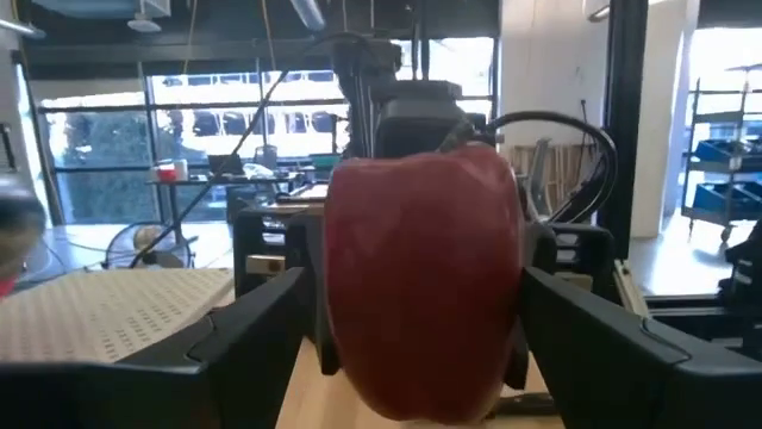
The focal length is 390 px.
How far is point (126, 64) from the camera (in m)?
3.983
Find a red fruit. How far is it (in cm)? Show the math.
Position in the image: (424, 222)
Endpoints: (326, 285), (518, 285)
Apparent size = 518 - 326 = 192 px
Actual size ≈ 5.1 cm
Depth = focal length * actual size / apparent size = 390 * 5.1 / 192 = 10.4 cm
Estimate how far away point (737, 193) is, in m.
3.602
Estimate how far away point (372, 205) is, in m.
0.101
